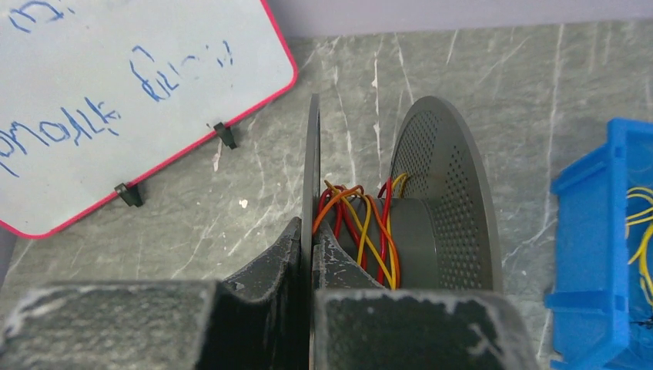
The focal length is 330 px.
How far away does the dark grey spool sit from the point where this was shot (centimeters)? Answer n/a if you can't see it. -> 15.1
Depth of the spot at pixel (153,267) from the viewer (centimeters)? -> 42.8
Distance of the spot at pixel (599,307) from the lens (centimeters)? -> 27.8
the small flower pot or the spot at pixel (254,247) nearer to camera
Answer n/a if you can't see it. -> n/a
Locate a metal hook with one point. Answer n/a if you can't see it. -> n/a
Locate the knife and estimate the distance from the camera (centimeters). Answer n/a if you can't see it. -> n/a
